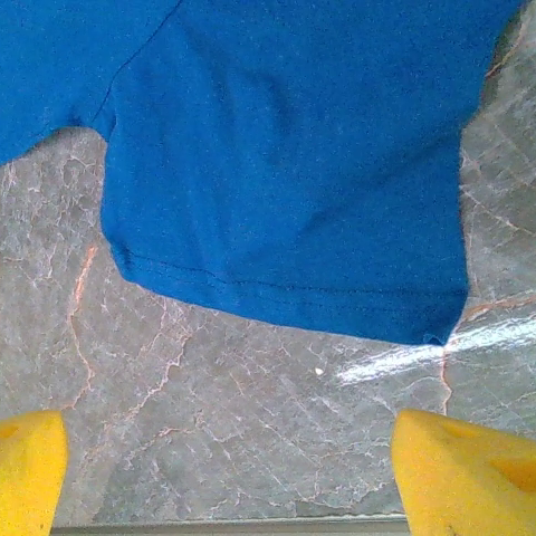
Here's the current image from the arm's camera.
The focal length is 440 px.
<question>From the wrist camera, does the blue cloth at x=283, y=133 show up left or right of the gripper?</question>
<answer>Confirmed: right.</answer>
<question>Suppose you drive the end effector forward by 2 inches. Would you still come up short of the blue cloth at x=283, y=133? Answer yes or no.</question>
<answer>Yes.</answer>
